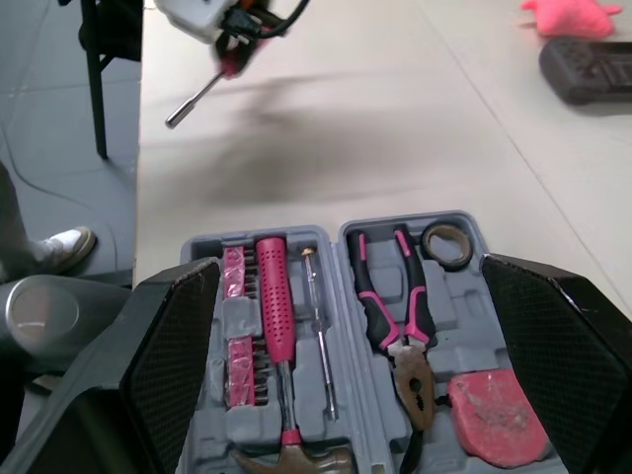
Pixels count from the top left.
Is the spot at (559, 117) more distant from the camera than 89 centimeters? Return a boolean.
false
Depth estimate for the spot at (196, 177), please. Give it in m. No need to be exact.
about 0.38 meters
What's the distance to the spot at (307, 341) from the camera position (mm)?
about 276 millimeters
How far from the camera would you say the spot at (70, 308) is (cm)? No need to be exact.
about 38 centimeters
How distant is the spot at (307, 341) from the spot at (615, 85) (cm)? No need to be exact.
about 44 centimeters
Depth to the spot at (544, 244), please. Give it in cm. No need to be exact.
about 34 centimeters
